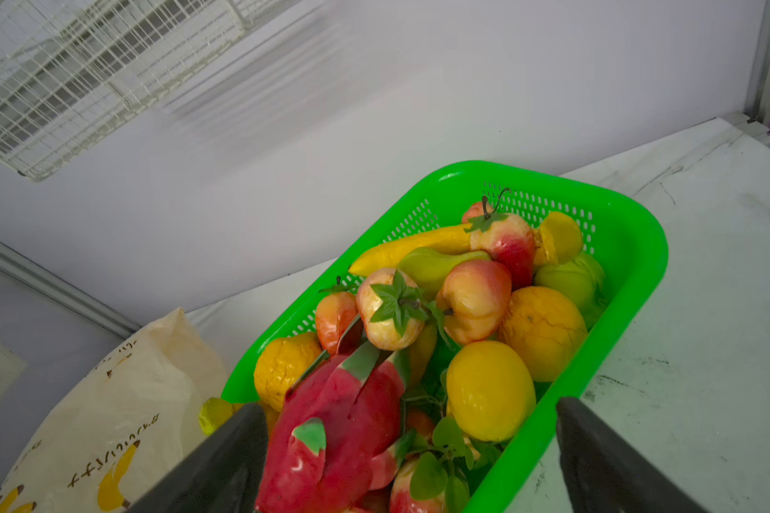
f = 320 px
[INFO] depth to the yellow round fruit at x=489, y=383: 0.20 metres
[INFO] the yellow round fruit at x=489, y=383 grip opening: 0.06 metres
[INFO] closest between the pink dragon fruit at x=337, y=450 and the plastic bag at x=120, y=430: The pink dragon fruit
